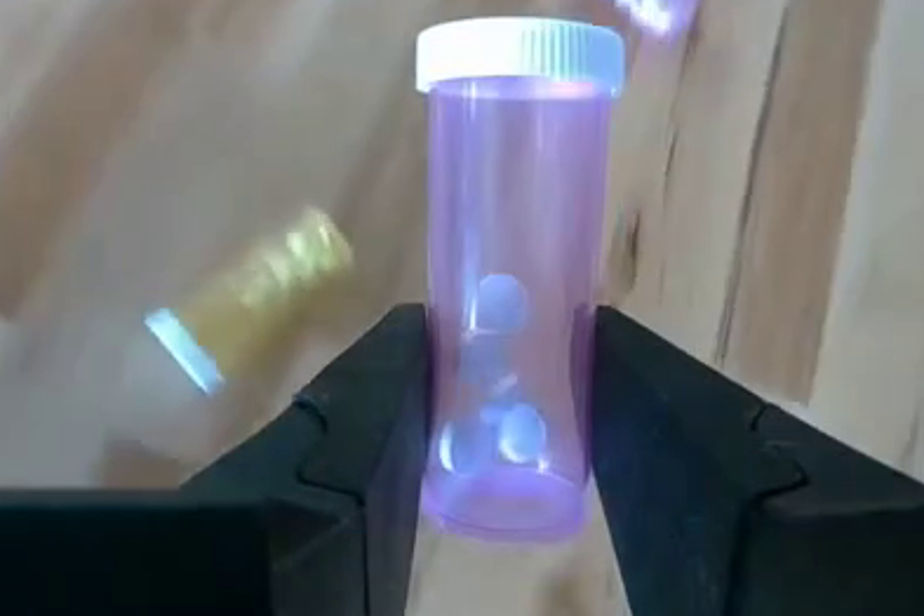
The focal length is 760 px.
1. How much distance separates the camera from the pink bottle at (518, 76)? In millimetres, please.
94
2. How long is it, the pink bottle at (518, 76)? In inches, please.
2.6
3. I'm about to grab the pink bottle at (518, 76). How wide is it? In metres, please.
0.021
